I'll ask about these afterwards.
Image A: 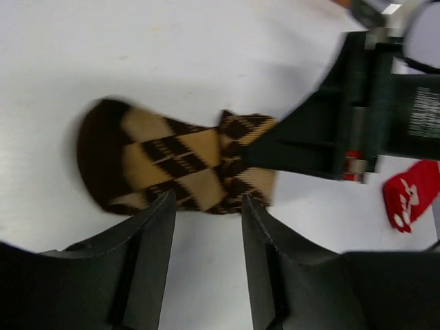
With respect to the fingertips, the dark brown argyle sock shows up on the left side of the frame.
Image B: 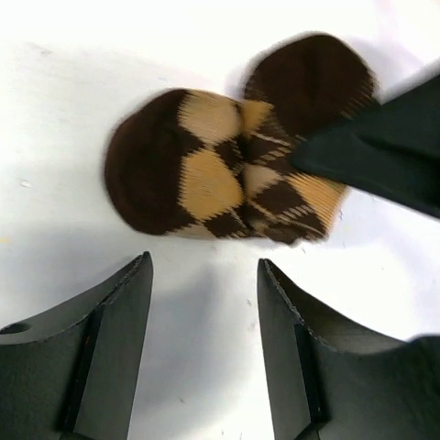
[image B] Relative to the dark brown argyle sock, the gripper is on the left.
